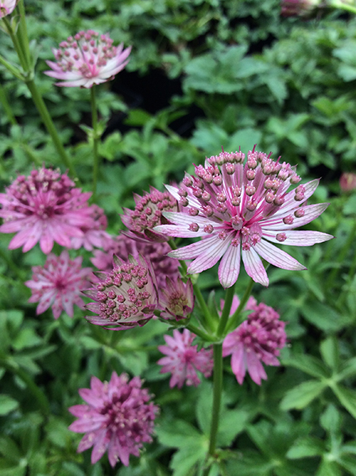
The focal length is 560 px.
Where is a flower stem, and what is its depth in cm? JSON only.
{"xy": [94, 139], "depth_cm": 17.7}
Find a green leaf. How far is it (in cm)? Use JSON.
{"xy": [302, 394], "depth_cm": 19.2}
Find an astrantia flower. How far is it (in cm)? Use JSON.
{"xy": [242, 216], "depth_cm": 12.5}
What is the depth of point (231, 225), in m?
0.124
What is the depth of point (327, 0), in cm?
20.0
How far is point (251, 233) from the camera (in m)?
0.120
